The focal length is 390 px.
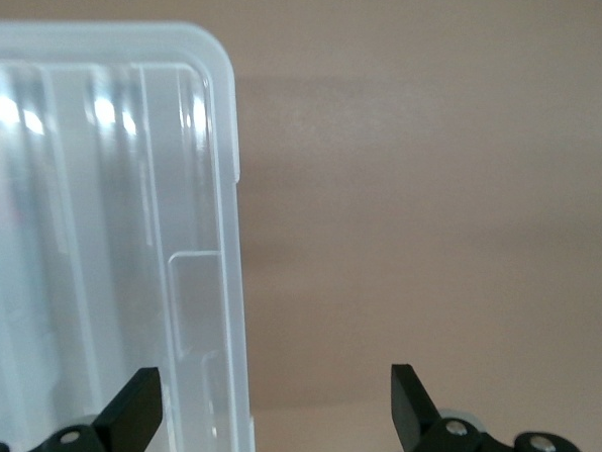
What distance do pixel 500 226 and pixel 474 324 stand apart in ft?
0.43

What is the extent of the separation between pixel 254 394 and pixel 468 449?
445 mm

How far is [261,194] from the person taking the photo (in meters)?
0.45

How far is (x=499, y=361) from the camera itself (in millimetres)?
513

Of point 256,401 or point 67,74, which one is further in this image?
point 256,401

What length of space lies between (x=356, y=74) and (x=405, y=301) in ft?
0.90

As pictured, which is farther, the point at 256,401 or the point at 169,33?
the point at 256,401

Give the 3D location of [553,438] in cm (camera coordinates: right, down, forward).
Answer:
(6.2, 5.2, 9.5)

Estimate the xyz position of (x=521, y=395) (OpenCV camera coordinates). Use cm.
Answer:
(30.2, 23.3, 52.6)

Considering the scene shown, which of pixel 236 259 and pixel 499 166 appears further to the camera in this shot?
pixel 499 166

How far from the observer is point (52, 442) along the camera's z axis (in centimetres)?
10.2

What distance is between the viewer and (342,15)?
0.41 meters

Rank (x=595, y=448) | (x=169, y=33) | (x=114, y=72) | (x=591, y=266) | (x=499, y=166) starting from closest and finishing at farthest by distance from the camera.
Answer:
1. (x=169, y=33)
2. (x=114, y=72)
3. (x=499, y=166)
4. (x=591, y=266)
5. (x=595, y=448)

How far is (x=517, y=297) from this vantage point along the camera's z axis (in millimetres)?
496

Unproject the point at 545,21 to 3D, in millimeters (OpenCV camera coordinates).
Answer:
(270, -225, 428)

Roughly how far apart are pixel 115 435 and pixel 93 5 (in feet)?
1.40

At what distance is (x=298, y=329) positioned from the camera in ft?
1.59

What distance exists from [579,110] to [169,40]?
0.46m

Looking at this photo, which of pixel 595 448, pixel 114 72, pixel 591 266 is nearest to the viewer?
pixel 114 72

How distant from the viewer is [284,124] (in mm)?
432

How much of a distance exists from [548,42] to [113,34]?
44.5cm

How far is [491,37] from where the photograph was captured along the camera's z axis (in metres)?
0.43

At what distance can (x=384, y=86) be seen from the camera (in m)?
0.43
